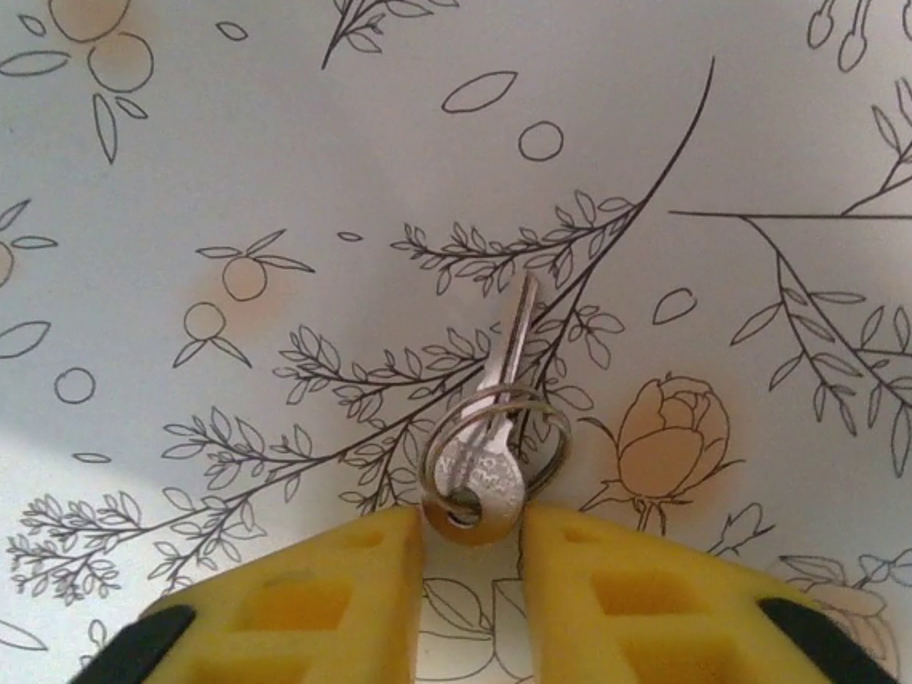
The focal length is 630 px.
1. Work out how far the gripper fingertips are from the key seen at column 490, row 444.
Around 0.015m to the key seen at column 490, row 444.
